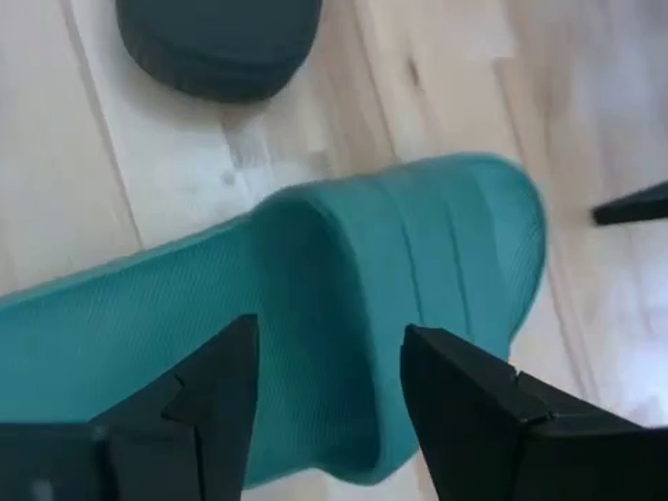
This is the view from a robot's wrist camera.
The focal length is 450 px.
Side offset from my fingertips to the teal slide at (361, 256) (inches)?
Right by 0.4 in
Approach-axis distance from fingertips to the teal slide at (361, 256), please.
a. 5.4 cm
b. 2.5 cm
b
